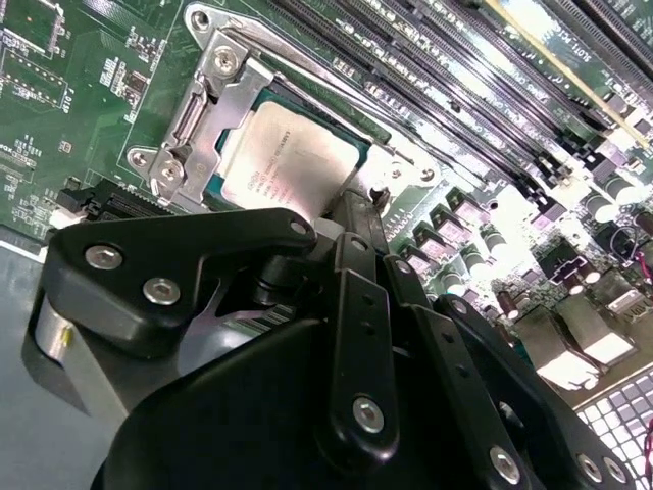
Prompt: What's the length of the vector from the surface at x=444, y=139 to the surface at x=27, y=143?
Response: 6.1 inches

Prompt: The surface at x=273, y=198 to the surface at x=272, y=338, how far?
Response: It's about 3.2 inches.

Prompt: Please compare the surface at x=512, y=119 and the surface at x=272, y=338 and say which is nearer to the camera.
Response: Closer: the surface at x=272, y=338

